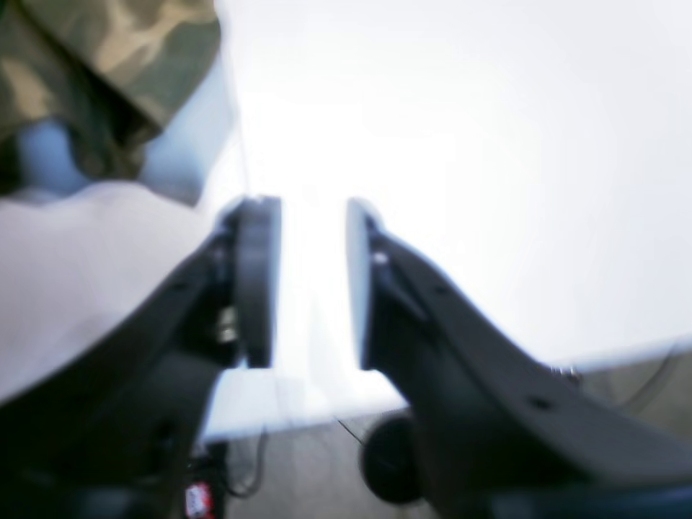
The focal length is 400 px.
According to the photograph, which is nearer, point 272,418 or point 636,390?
point 272,418

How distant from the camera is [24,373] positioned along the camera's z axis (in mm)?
182

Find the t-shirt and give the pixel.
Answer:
[26, 87]

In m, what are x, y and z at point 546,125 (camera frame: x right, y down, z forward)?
(0.120, -0.081, 0.252)

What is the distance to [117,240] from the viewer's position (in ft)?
0.629

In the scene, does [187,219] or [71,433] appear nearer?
[71,433]

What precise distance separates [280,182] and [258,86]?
5.2 cm

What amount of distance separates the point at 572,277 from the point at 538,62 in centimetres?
13.3

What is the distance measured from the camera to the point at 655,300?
0.272 m

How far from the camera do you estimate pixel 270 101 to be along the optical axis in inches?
8.28

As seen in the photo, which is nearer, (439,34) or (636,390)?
(439,34)

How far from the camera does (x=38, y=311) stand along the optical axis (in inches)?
7.22

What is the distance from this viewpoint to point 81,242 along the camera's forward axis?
18.8 centimetres

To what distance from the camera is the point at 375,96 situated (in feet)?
0.738

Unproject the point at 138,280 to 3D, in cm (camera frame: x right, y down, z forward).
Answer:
(-10.7, 1.1, 19.5)

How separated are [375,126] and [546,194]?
11.4 centimetres

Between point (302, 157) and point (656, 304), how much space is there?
9.63 inches

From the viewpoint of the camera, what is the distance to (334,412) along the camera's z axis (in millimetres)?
221
